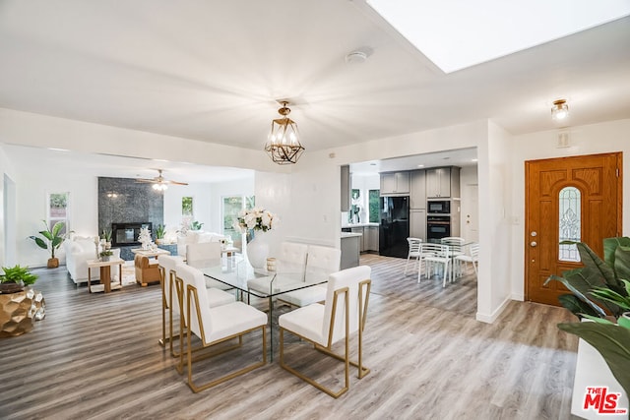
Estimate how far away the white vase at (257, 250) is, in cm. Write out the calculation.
Opposite edges: (257, 232), (257, 269)
Actual size ≈ 41.0 cm
Size in pixels = 269 − 232 = 37 px
Focal length ≈ 290 px
Depth = focal length × actual size ÷ size in pixels = 290 × 41.0 ÷ 37 = 321.4 cm
